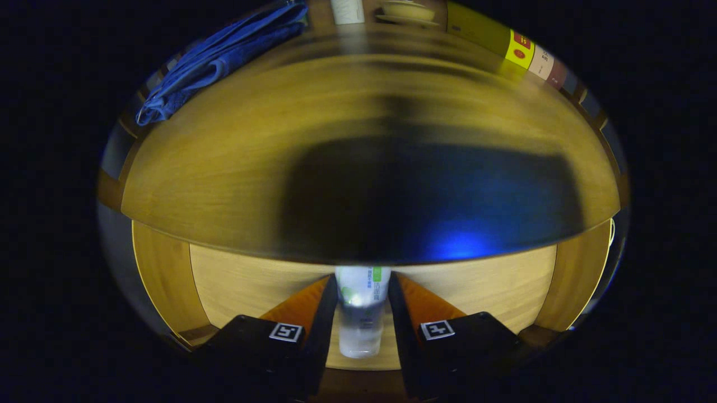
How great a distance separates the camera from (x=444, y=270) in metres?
0.13

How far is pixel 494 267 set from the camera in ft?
0.41

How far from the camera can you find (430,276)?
0.13 m

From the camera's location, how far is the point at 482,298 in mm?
122

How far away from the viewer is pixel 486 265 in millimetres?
126

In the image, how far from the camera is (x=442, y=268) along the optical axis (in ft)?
0.42
